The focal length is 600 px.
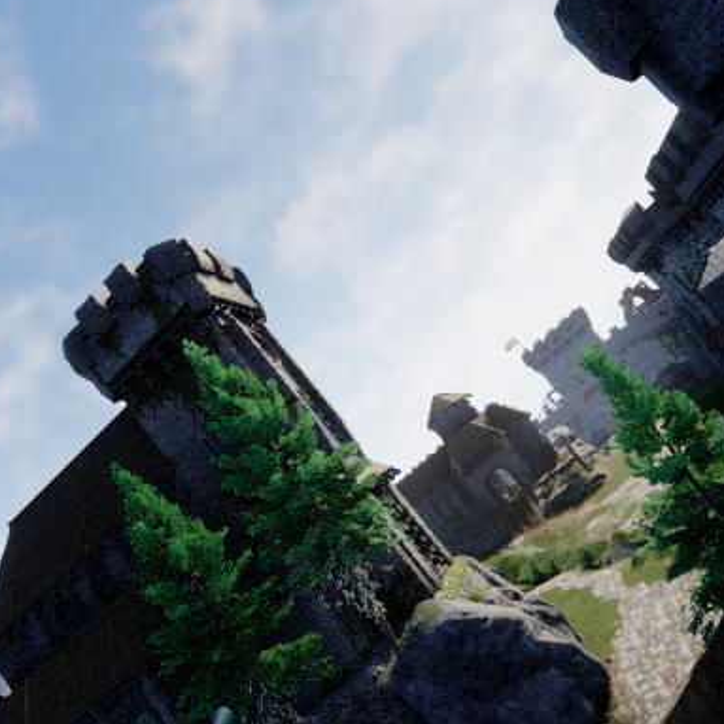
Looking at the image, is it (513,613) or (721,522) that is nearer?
(721,522)

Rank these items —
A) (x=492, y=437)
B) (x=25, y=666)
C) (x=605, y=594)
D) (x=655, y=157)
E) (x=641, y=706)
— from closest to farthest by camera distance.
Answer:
(x=641, y=706) < (x=605, y=594) < (x=25, y=666) < (x=655, y=157) < (x=492, y=437)

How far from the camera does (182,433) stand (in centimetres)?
2840

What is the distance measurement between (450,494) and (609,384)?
49502 millimetres

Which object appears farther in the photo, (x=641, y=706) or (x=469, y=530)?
(x=469, y=530)

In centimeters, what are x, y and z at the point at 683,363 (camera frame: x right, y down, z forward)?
(3959, 45, 7391)

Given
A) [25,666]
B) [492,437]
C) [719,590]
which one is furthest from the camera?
[492,437]

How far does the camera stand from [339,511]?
2079 centimetres

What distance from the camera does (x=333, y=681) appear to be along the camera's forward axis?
22694mm

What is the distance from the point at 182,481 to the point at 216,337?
693 centimetres

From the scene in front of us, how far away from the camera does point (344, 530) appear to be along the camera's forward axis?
20.6 metres

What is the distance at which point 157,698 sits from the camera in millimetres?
24257

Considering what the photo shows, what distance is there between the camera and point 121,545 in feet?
95.2

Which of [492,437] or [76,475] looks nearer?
[76,475]

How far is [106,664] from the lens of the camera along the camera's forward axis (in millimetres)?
25612

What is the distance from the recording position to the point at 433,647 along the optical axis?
19.1m

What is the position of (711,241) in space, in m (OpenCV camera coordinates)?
(25.18, -8.57, 43.63)

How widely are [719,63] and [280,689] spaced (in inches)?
870

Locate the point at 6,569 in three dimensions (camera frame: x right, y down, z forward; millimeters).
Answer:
(-19252, 11363, 32550)

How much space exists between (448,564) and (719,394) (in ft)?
135

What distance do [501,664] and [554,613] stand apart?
5894mm

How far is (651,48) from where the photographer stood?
1147 cm

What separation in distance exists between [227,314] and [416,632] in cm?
1695
